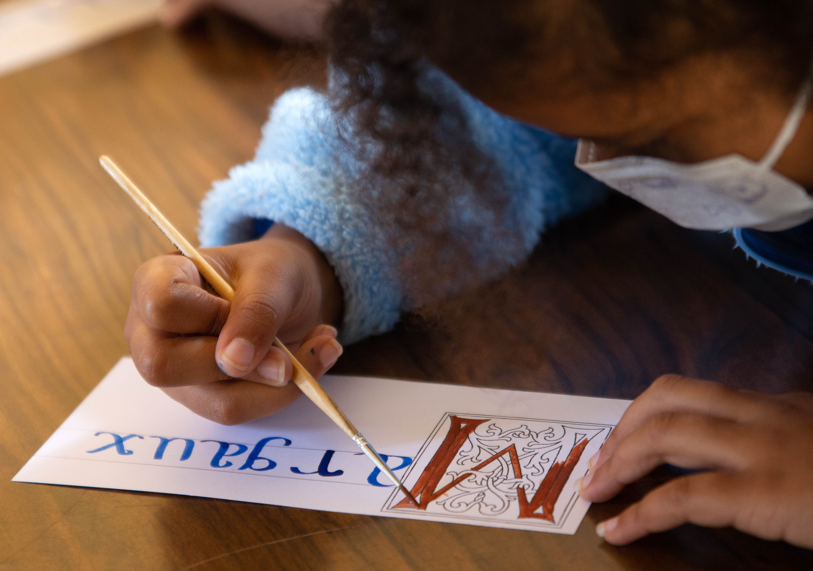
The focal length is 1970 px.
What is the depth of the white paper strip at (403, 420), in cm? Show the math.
Opposite edges: (65, 420), (586, 466)
Actual size ≈ 17.4 cm
Size in pixels = √((586 - 65)² + (466 - 420)²) = 523 px
Depth = focal length · actual size / size in pixels = 1970 · 17.4 / 523 = 65.5 cm
